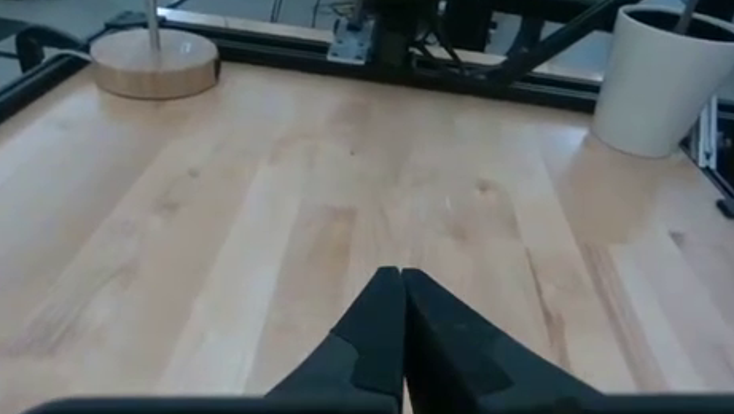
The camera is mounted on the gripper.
(1) Checking: how far is the point at 523,66 from the point at 411,10 in inches? Just the number.
Solution: 6.1
(2) Find the depth of the point at 523,66. In inches, please. Just the number.
Solution: 25.4
(3) What's the depth to the point at 411,10 in inches? Just the number.
Solution: 24.7
(4) Camera distance of the point at 13,309 in inches? Just the number.
Solution: 12.1
(5) Report the depth value at the point at 115,131. In inches, please. Just the number.
Solution: 19.3
(6) How far does the camera sit from the point at 462,172 in inches? Just the number.
Solution: 20.0
